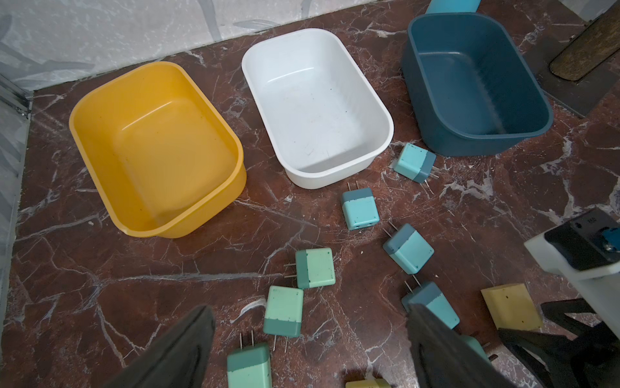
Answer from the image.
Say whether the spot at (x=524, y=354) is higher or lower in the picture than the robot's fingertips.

Lower.

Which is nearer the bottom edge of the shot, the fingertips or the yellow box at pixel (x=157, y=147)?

The fingertips.

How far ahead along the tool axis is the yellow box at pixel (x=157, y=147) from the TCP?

27.8 centimeters.

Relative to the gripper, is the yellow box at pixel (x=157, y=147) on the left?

Yes.

